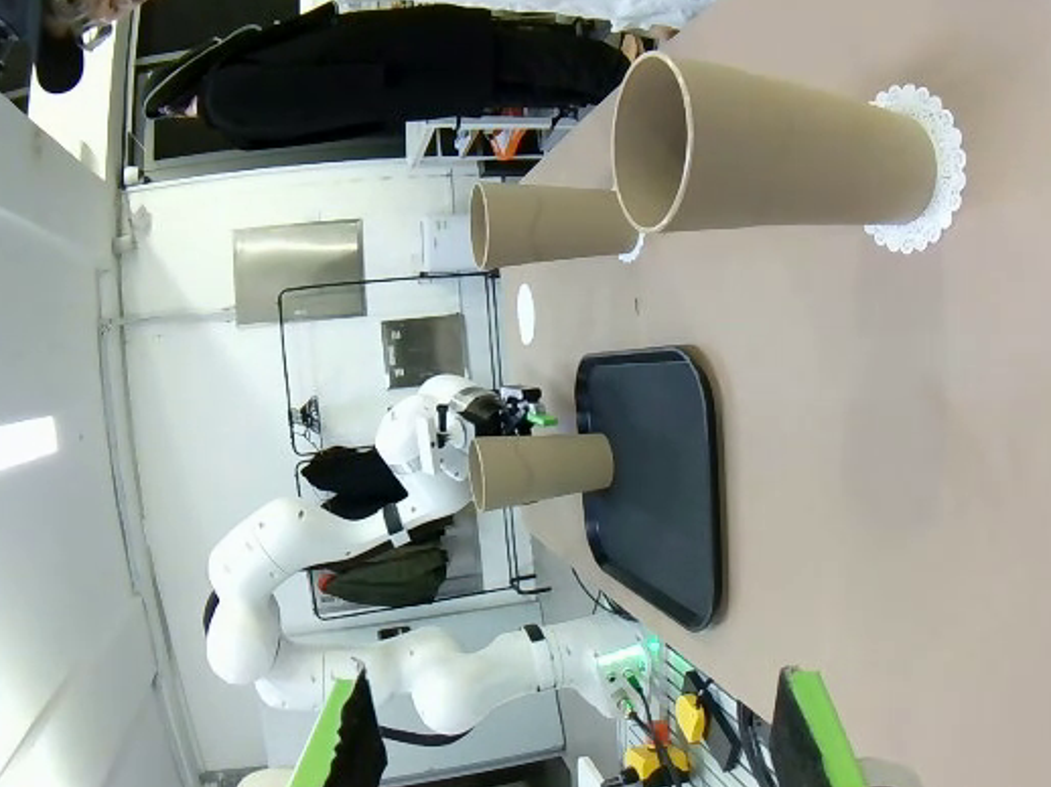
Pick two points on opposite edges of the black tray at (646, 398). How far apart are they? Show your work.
True size ~ 26.2 cm
Opposite edges: (641, 351), (661, 608)
Apparent size = sqrt((661 - 641)**2 + (608 - 351)**2) = 258 px
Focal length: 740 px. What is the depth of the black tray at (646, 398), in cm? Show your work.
Distance from the camera = focal length * true size / apparent size = 740 * 26.2 / 258 = 75.1 cm
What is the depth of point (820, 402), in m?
0.470
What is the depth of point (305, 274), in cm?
425.1
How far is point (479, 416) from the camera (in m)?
0.935
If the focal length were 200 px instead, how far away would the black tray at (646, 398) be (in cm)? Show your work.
Distance from the camera = focal length * true size / apparent size = 200 * 26.2 / 258 = 20.3 cm
